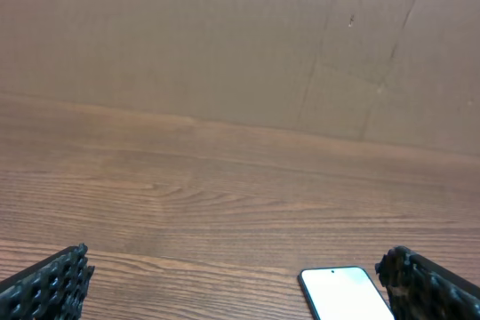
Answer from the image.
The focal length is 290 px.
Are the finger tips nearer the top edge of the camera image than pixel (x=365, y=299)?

Yes.

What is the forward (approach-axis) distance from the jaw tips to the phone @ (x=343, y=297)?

12 centimetres.

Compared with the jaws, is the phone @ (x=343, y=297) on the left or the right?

Right.

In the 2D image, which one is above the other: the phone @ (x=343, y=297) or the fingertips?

The fingertips.

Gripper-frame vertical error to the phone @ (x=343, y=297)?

17 centimetres down.

